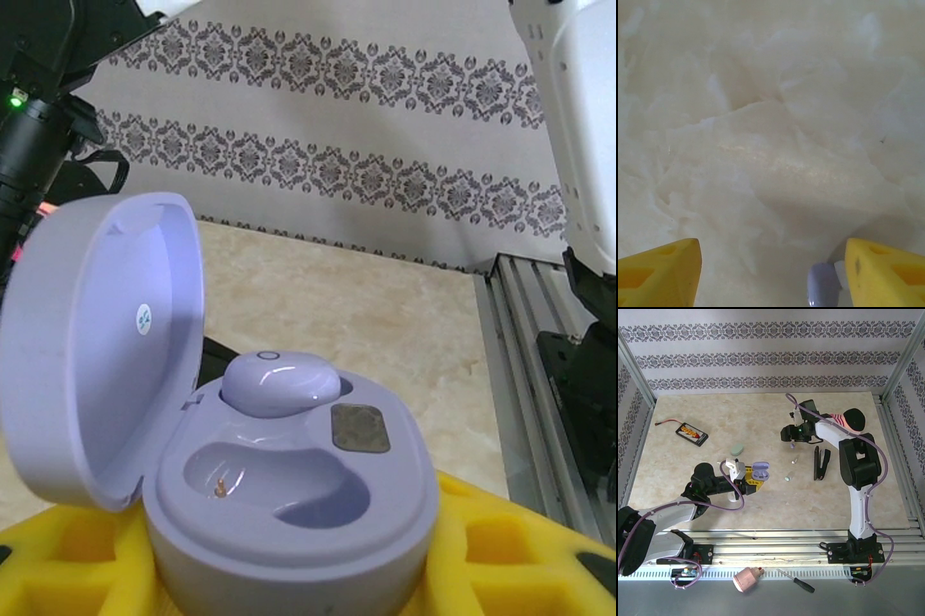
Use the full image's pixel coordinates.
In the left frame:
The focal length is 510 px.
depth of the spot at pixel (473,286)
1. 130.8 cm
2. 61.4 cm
2
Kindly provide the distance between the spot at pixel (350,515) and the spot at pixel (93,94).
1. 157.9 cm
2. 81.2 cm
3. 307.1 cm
2
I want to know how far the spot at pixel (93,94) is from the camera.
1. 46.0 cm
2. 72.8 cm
2
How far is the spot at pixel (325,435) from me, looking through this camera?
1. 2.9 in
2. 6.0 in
1
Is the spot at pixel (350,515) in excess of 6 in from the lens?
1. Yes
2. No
2
